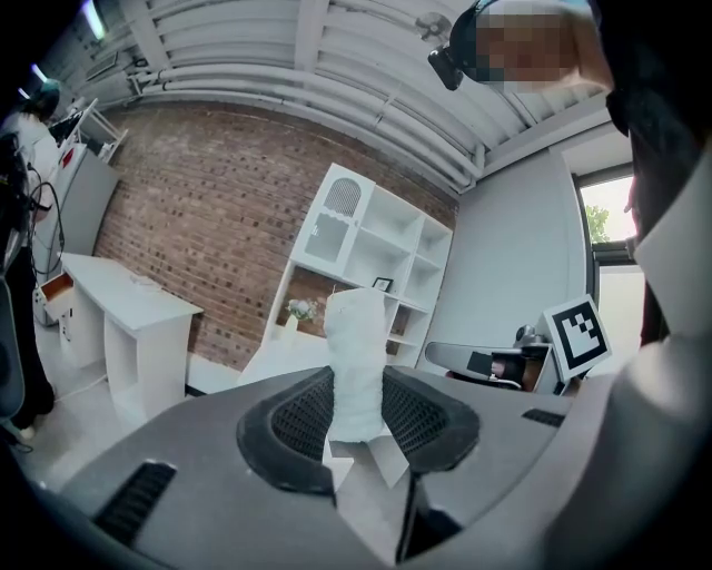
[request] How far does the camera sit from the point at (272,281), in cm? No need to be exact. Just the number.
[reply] 111
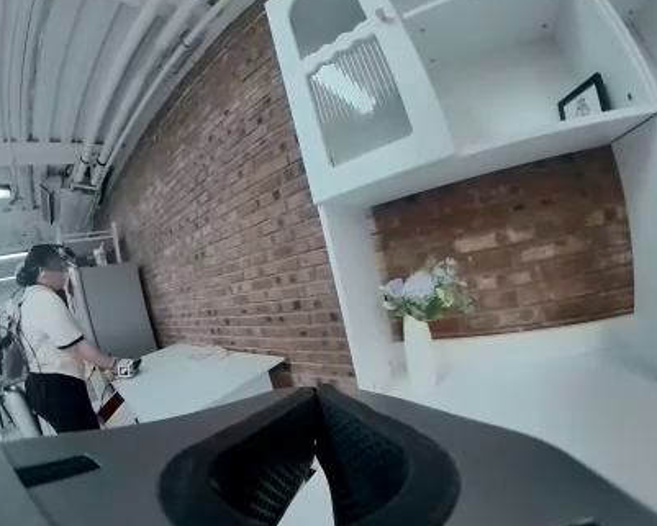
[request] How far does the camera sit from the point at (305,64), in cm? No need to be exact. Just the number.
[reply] 48
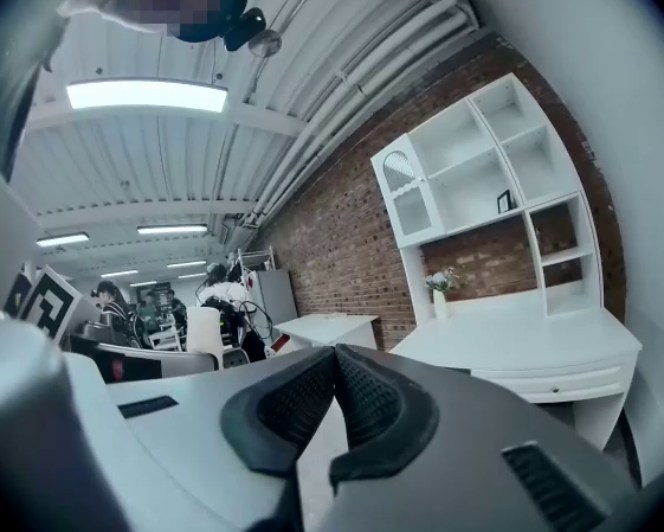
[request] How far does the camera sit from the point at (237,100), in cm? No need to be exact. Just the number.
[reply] 111
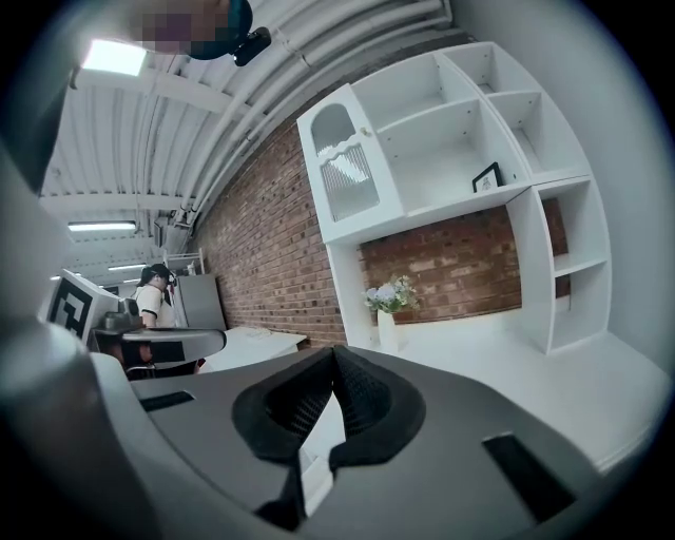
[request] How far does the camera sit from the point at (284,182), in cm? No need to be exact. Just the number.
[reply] 112
